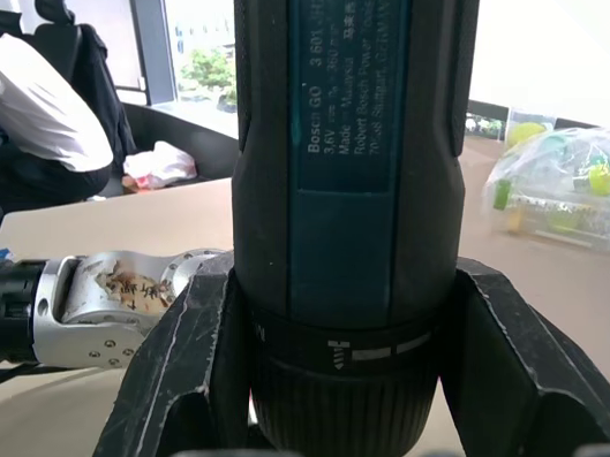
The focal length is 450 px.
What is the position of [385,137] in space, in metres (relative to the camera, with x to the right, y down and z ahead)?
(0.011, -0.012, 0.061)

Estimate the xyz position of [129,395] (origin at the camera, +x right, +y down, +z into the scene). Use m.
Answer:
(-0.023, 0.022, 0.059)

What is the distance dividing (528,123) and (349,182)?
2.443 ft

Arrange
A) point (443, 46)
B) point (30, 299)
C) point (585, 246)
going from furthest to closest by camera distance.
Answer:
point (585, 246)
point (30, 299)
point (443, 46)

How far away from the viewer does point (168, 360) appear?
61 mm

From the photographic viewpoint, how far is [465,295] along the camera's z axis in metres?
0.077

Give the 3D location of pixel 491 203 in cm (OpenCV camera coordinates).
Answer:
(22.0, -3.0, 53.2)

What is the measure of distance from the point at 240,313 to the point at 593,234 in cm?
50.7

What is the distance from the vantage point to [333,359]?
7.2cm

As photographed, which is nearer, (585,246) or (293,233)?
(293,233)

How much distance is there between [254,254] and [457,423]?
4.8 centimetres

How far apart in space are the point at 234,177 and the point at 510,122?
773mm

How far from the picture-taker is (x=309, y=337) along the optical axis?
2.79 inches

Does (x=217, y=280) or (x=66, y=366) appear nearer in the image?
(x=217, y=280)

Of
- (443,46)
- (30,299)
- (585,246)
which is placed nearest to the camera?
(443,46)

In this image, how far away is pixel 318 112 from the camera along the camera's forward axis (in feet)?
0.198

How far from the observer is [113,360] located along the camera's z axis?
25.6 centimetres

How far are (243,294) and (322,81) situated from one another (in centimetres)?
3.7

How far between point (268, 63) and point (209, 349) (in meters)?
0.039

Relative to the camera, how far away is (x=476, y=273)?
0.078 m

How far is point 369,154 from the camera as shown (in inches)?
2.41

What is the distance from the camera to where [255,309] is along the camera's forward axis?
0.074 meters
